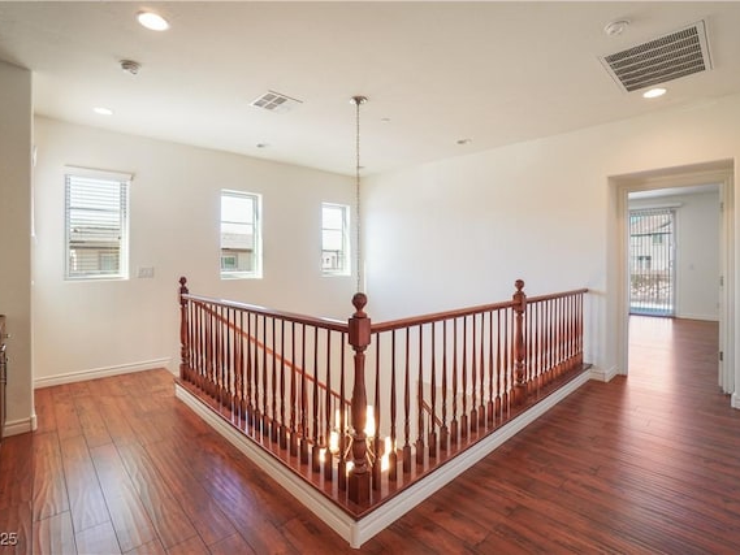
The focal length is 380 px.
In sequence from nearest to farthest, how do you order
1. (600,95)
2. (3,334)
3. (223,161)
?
(3,334), (600,95), (223,161)

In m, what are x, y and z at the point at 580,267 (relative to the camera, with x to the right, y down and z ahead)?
(2.37, -0.12, 4.36)

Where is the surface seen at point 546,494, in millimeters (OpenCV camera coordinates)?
(1000, 1233, 2185)

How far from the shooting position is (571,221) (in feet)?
14.4

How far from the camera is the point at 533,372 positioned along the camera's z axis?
3.51 meters

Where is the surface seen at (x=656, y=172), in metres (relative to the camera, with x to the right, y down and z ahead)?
(2.90, -1.07, 3.93)

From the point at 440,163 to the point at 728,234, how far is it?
10.8 feet

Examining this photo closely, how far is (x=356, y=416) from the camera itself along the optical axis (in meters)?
1.87

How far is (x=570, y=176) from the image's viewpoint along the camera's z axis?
439cm

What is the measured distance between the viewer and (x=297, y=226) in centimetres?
590

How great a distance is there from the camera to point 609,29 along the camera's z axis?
242 centimetres

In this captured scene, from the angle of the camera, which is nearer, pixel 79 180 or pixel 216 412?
pixel 216 412

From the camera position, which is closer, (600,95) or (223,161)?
(600,95)

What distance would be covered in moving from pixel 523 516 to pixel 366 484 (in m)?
0.86

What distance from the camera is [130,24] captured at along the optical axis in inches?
90.4

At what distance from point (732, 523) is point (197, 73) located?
4.34 m

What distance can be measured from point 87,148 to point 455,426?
4.59 m

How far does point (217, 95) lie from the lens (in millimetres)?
3301

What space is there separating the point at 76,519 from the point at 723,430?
4342mm

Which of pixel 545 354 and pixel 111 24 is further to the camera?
pixel 545 354

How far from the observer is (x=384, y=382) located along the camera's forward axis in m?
6.24

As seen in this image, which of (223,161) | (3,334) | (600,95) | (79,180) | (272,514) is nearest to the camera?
(272,514)

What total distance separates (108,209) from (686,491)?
5.56m
